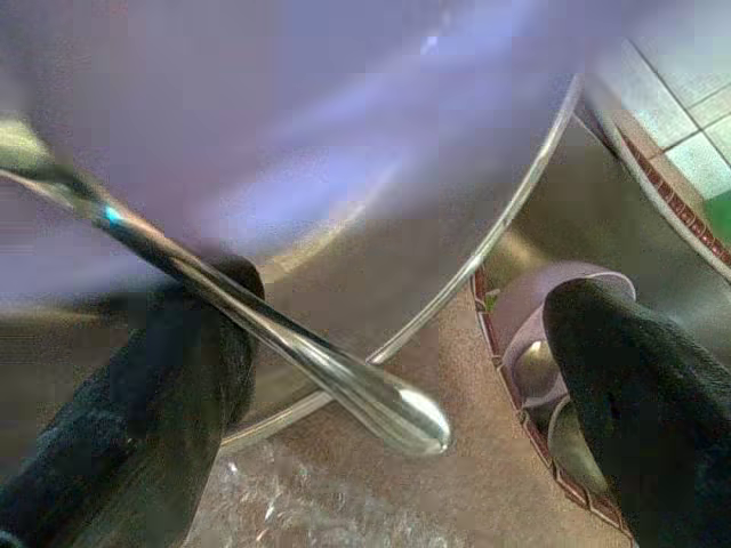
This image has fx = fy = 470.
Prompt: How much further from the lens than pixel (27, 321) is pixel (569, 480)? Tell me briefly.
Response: The extra depth of pixel (569, 480) over pixel (27, 321) is 0.091 m.

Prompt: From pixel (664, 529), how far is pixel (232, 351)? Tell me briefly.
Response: Going straight from pixel (664, 529) to pixel (232, 351) covers 0.071 m.

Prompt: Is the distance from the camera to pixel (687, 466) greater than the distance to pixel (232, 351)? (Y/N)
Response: N

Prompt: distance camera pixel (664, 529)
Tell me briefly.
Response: The depth at pixel (664, 529) is 0.065 m.

